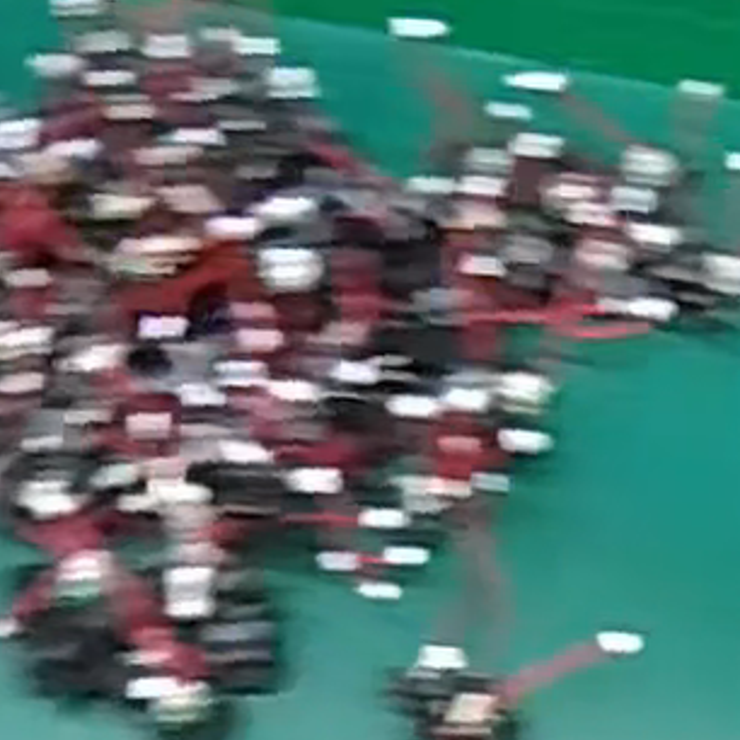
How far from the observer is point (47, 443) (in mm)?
419

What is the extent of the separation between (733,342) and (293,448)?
0.422 feet

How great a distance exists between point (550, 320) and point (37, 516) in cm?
13.3

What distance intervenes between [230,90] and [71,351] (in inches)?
3.10

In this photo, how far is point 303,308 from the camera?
427 mm

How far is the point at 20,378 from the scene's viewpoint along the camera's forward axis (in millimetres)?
416

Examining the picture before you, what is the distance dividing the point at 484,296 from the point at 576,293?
2.3 cm

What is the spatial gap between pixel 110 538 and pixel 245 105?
4.58 inches

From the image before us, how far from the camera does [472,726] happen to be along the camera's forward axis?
15.37 inches

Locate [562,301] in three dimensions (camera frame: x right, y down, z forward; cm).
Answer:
(4.8, -1.7, 42.7)

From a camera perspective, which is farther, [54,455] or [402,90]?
[402,90]

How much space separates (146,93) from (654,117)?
136mm

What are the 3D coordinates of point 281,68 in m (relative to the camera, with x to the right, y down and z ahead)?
(-0.023, -0.079, 0.455)

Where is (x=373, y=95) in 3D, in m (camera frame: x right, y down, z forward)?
(0.001, -0.074, 0.465)

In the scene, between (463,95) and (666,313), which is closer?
(666,313)

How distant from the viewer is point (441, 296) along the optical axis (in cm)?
42.1

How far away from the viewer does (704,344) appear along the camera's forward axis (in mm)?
450

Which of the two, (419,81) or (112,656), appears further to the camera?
(419,81)

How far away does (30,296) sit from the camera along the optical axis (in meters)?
0.440

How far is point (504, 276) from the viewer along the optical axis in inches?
17.11

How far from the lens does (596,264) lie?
0.440 meters
